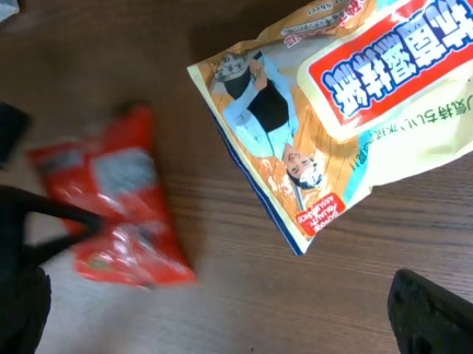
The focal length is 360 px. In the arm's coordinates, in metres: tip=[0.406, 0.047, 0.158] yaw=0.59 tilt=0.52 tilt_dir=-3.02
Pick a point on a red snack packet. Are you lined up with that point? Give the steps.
Red snack packet: pixel (95, 169)
Spot straight below the gripper: (311, 186)
Error right in the picture ≈ -0.177 m
Error up in the picture ≈ -0.016 m, after correcting for the viewing angle (in raw pixels, the point is above the landing spot)
Picture right, in the arm's axes = (cos(yaw), sin(yaw)) = (cos(0.59), sin(0.59)) = (0.831, 0.556)
Picture up, in the arm's axes = (-sin(yaw), cos(yaw)) = (-0.556, 0.831)
Move = error right × picture right + error up × picture up = -0.177 × (0.831, 0.556) + (-0.016) × (-0.556, 0.831) = (-0.138, -0.112) m
Goal = tip + move = (0.406, 0.047) + (-0.138, -0.112) = (0.268, -0.065) m
Length of the move = √((-0.138)² + (-0.112)²) = 0.178 m
Lined up (within 0.02 m)? 0.178 ≥ 0.02, so no
